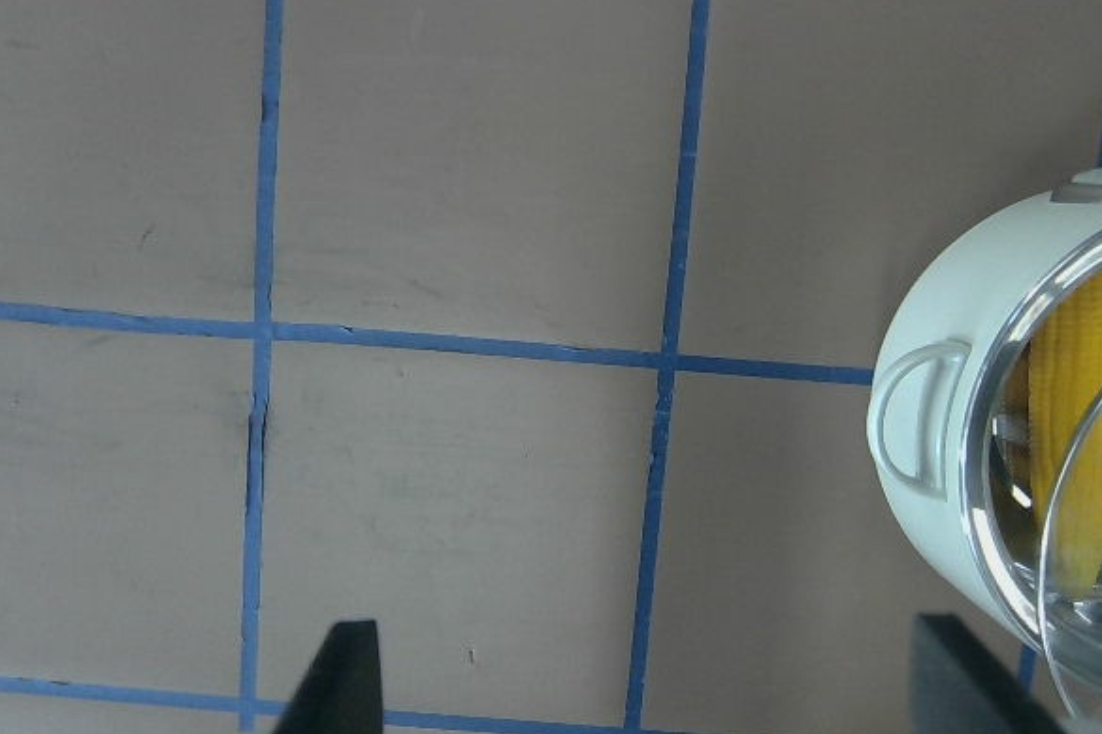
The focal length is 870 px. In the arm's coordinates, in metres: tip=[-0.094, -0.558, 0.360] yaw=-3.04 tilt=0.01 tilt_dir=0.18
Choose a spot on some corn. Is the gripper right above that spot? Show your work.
Corn: at (1095, 330)
Where the gripper would land: (598, 357)
Gap right in the image ≈ 0.238 m
Gap up in the image ≈ 0.025 m
Image right, in the arm's axes = (cos(yaw), sin(yaw)) = (cos(-3.04), sin(-3.04)) = (-0.995, -0.101)
Image up, in the arm's axes = (-sin(yaw), cos(yaw)) = (0.101, -0.995)
Move = gap right × image right + gap up × image up = 0.238 × (-0.995, -0.101) + 0.025 × (0.101, -0.995) = (-0.234, -0.049) m
Goal = tip + move = (-0.094, -0.558) + (-0.234, -0.049) = (-0.328, -0.607) m
Length of the move = √((-0.234)² + (-0.049)²) = 0.239 m
Lined up (within 0.02 m)? 0.239 ≥ 0.02, so no
